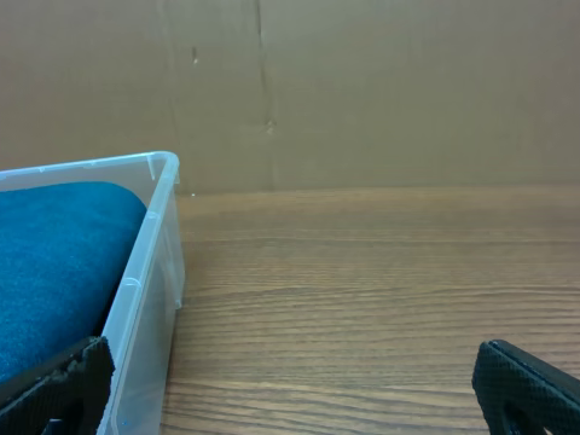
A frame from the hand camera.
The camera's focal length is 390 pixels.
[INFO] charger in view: False
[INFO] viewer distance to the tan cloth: No tan cloth visible
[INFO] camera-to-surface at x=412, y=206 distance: 55.5 centimeters
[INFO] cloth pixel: x=7, y=278
